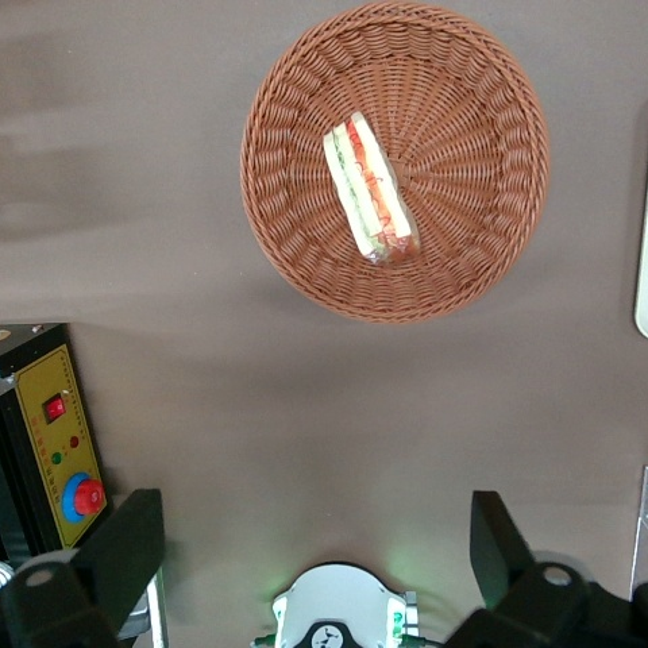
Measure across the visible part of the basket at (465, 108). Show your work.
True size: about 29.0 cm
Edges: (240, 161), (548, 161)
Size in the image = 548 - 240 = 308 px
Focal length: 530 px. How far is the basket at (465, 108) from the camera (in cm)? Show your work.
Distance = focal length * true size / size in the image = 530 * 29.0 / 308 = 49.9 cm
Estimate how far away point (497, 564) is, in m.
0.117
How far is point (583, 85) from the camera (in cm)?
50.8
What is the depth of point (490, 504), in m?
0.134
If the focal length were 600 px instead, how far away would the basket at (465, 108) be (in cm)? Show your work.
Distance = focal length * true size / size in the image = 600 * 29.0 / 308 = 56.5 cm
